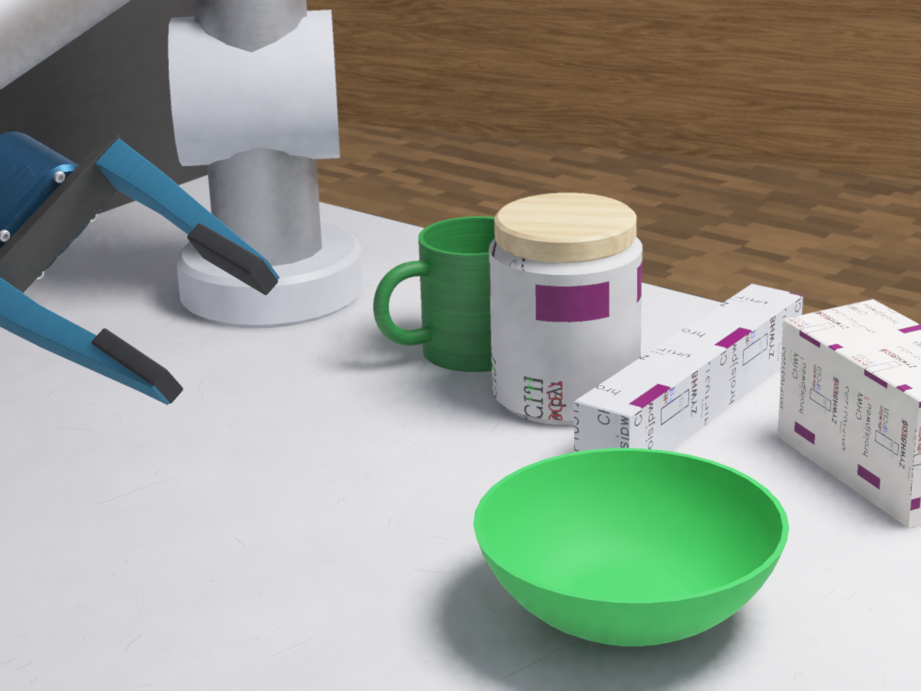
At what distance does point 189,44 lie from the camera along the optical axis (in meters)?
1.136

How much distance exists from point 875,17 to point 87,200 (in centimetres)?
283.2

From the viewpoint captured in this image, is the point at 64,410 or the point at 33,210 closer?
the point at 33,210

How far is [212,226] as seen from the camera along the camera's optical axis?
0.709 m

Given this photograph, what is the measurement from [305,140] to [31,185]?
426 millimetres

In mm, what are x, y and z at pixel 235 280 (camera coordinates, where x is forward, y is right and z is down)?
(1173, -149, -43)

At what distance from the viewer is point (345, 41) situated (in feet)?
12.603

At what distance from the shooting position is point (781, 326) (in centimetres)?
108.6

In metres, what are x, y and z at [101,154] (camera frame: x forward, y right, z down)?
(0.751, -0.152, -0.081)

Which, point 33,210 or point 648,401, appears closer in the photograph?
point 33,210

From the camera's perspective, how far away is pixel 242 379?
1.110 metres

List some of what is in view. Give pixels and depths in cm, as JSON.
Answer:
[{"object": "box", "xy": [856, 401], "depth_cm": 93.4}, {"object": "bowl", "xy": [631, 542], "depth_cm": 89.2}]

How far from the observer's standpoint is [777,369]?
109.5 centimetres

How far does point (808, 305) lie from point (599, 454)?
80.48 inches

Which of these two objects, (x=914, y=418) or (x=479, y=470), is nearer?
(x=914, y=418)

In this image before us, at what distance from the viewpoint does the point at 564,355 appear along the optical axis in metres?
1.013

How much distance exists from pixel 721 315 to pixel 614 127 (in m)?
2.631

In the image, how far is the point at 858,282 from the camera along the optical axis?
296.4 centimetres
